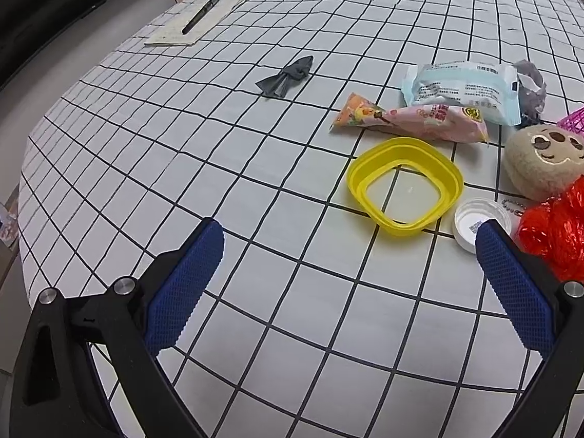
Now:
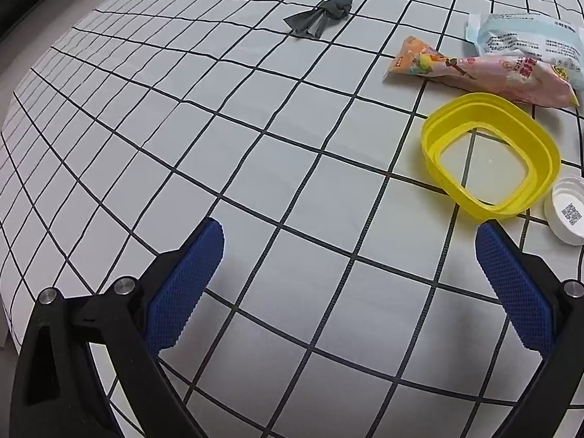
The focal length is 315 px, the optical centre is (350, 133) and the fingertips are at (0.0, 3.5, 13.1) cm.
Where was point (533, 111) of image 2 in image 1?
[455, 146]
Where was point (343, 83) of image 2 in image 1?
[299, 135]
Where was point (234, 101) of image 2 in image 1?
[218, 152]
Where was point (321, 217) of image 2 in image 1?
[278, 235]
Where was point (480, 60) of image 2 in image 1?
[401, 111]
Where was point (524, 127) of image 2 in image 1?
[438, 162]
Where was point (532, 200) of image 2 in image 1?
[435, 219]
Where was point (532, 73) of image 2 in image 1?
[447, 117]
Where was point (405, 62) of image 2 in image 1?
[344, 117]
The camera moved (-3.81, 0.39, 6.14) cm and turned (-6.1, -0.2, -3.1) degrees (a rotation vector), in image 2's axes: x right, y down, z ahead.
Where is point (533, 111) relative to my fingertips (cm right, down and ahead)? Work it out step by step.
Match in image 1: (455, 146)
Lens distortion: too large to triangulate
Depth by eye ≈ 18.9 cm
Right of the camera ≈ 12.5 cm
Down from the camera ≈ -1.5 cm
Offset = (right, down, depth) - fingertips = (12.5, -1.5, 18.9) - (0.0, 3.5, 13.1) = (12.5, -5.0, 5.8) cm
Between the fingers? no
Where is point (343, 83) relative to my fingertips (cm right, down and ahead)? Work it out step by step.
Match in image 1: (299, 135)
Lens distortion: small
Without the rotation = (299, 135) rotated by (6.1, 0.2, 3.1) degrees = (301, 99)
Disparity in x = 301 - 343 = -42 px
Pixels from centre = 301 - 350 = -49 px
Depth = (focal length · move right - pixels from centre · move ahead) / disparity = (315 · (-3.81) - (-49) · 6.14) / (-42) = (-1200.15 - (-300.86)) / (-42) = -899.29 / (-42) = 21.4 cm
Right of the camera = (x - centre x) · depth / focal length = (343 - 350) · 21.4 / 315 = -0.5 cm
Down from the camera = (y - centre y) · depth / focal length = (83 - 133) · 21.4 / 315 = -3.4 cm
Offset = (right, down, depth) - fingertips = (-0.5, -3.4, 21.4) - (0.0, 3.5, 13.1) = (-0.5, -6.9, 8.3) cm
Between the fingers? no
